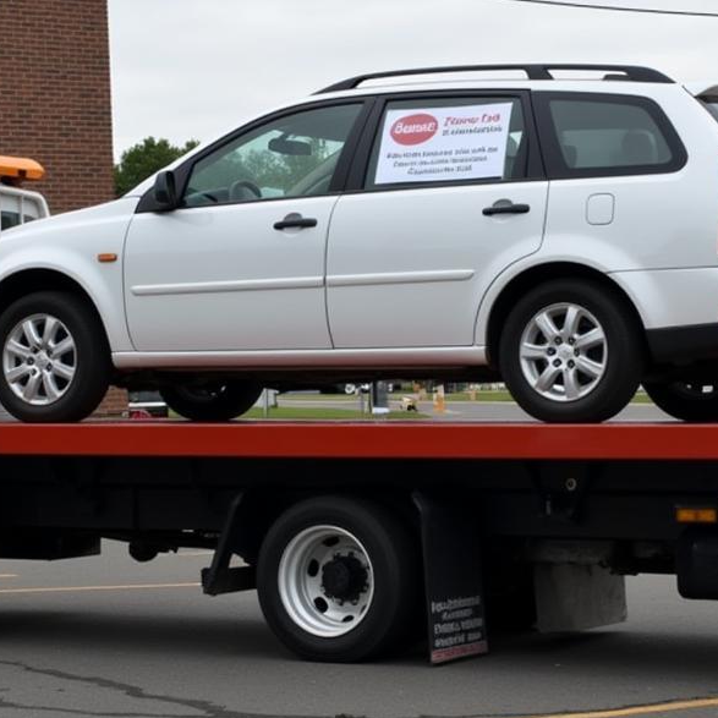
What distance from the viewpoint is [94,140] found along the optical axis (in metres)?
29.2

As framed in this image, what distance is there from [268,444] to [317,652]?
1.08 m

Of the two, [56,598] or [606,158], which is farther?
[56,598]

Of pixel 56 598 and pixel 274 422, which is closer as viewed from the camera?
pixel 274 422

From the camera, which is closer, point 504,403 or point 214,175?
point 214,175

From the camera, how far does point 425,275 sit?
31.8 ft

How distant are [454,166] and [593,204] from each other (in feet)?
2.81

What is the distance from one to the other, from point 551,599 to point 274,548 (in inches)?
57.1

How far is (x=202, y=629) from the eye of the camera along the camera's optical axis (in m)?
11.6

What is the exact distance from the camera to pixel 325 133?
33.6 feet

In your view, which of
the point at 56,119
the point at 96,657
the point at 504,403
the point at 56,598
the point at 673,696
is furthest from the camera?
the point at 504,403

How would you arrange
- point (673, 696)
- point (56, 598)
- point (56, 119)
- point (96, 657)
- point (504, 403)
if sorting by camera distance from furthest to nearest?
point (504, 403) > point (56, 119) > point (56, 598) > point (96, 657) > point (673, 696)

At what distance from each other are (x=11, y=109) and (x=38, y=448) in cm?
1882

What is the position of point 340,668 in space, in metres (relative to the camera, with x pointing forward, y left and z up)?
(9.77, 0.09, -1.51)

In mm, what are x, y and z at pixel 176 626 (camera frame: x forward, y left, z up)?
(11750, 1072, -1574)

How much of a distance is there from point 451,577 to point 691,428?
1.60m

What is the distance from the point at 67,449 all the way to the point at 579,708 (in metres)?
3.20

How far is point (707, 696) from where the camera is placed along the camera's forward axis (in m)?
8.92

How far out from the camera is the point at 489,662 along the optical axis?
1002 cm

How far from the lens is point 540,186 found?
31.1 feet

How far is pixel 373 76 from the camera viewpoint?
33.9ft

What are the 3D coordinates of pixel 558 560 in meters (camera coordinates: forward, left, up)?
(9.81, -0.98, -0.99)

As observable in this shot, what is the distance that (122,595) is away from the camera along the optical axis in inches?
539
